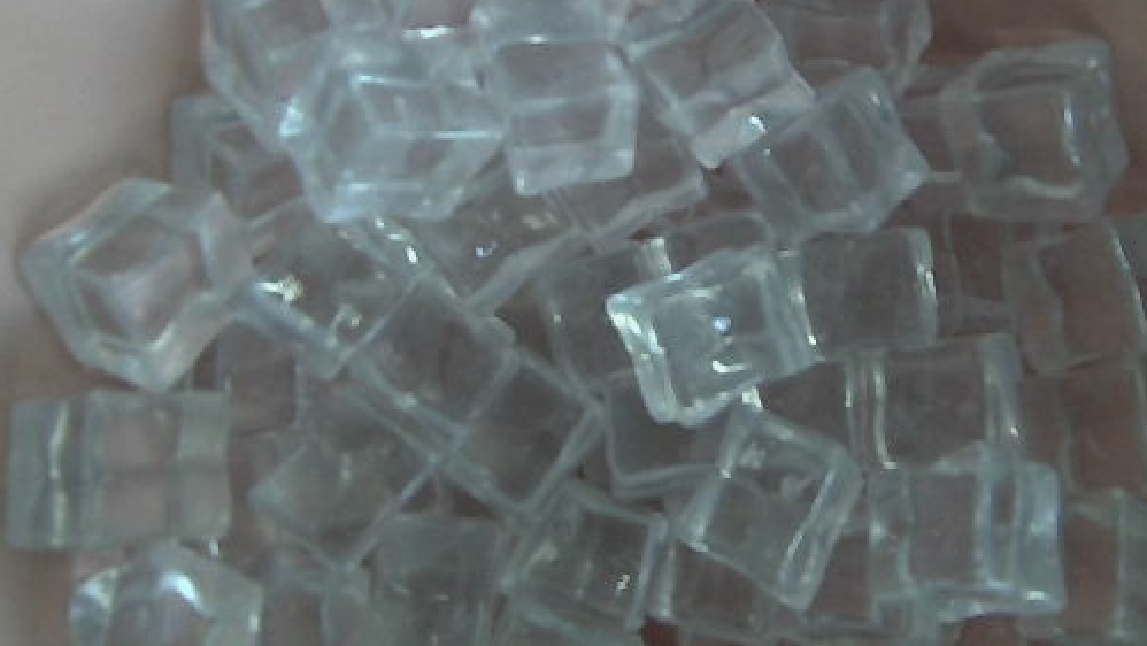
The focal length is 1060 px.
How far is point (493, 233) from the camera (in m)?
0.17
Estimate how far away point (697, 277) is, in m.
0.17
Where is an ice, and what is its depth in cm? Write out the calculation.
Location: (697, 334)
Endpoints: (632, 369), (804, 297)
Size in pixels = sqrt((804 - 632)**2 + (369 - 297)**2) = 186 px
True size ~ 3.0 cm
Depth = focal length * true size / size in pixels = 1060 * 3.0 / 186 = 17.1 cm
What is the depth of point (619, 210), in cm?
17.3
